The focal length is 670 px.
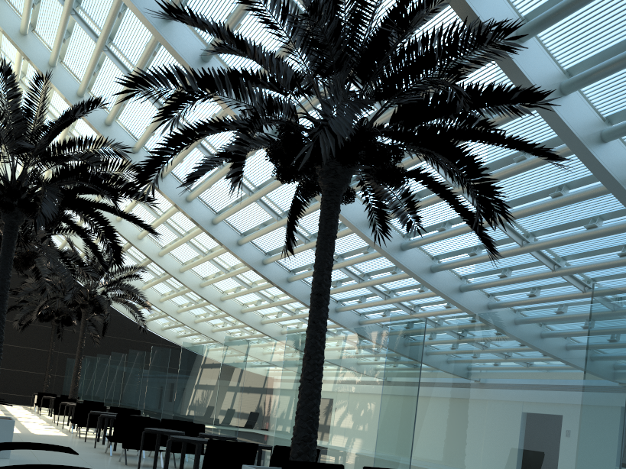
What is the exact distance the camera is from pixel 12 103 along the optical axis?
11.4 metres

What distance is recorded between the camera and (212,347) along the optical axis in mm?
14771

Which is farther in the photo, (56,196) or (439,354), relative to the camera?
(56,196)

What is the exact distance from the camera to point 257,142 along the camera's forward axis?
30.1 feet

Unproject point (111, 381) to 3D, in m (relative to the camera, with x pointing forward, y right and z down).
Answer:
(22.37, -6.93, 4.97)

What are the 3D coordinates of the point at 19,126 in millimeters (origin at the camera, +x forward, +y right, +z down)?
(11623, -4845, -1733)

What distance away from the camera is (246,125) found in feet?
22.2

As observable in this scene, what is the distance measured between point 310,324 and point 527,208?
5876 mm

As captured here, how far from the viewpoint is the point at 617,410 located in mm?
5224

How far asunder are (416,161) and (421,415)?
601cm

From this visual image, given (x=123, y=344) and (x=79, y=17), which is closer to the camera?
(x=79, y=17)

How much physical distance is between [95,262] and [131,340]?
43.2 ft

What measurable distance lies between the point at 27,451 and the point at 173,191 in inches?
363

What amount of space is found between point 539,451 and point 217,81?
17.0 ft

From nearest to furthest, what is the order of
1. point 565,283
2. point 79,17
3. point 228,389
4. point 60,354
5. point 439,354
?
point 439,354
point 228,389
point 565,283
point 79,17
point 60,354

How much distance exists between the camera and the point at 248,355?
42.0ft

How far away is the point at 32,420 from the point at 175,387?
812 centimetres

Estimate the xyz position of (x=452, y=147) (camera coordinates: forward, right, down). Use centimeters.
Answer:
(775, 155, -93)

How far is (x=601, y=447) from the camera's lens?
5081mm

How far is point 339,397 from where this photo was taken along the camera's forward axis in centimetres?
934

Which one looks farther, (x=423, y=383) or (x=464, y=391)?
(x=423, y=383)

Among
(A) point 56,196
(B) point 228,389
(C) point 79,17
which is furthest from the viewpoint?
(C) point 79,17

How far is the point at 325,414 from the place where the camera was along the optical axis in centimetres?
958
